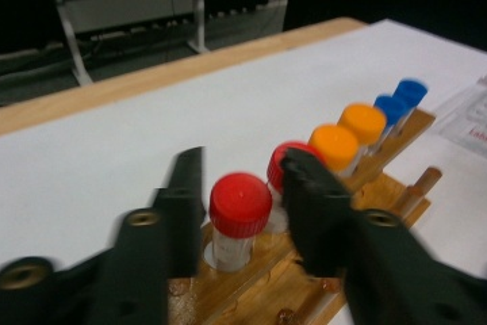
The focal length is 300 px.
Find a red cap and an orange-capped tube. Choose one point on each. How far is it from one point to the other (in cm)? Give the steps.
Red cap: pixel (241, 198), depth ~ 9.3 cm
Orange-capped tube: pixel (333, 140), depth ~ 13.0 cm
Gap in the image plane ~ 4.9 cm
Depth gap = 13.0 - 9.3 = 3.7 cm
Total distance = sqrt(gap in the image plane**2 + depth gap**2) = sqrt(4.9**2 + 3.7**2) = 6.1 cm
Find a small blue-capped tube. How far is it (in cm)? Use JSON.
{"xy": [392, 106], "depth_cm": 16.0}
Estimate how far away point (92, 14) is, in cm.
151.2
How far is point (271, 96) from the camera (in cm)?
39.2
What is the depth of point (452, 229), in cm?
24.8
